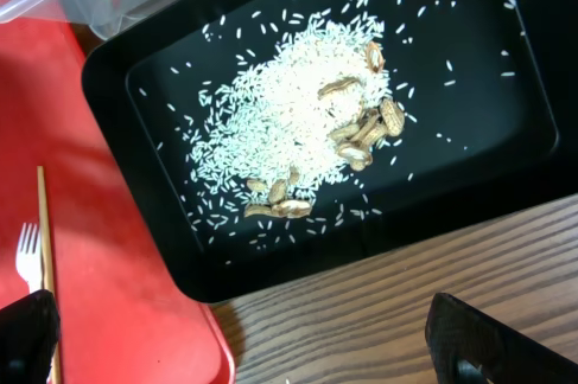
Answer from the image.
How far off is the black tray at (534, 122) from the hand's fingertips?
0.235m
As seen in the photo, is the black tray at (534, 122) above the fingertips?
yes
